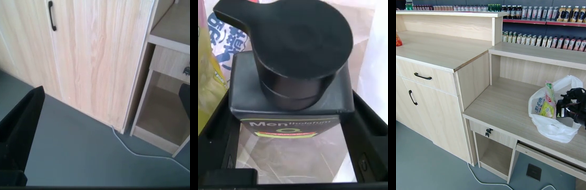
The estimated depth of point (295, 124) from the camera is 10.3cm.
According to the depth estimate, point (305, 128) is 11.3cm from the camera.
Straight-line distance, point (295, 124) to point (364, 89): 17.2cm.
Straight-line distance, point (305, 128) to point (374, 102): 15.9cm.
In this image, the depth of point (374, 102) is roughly 23.8cm.
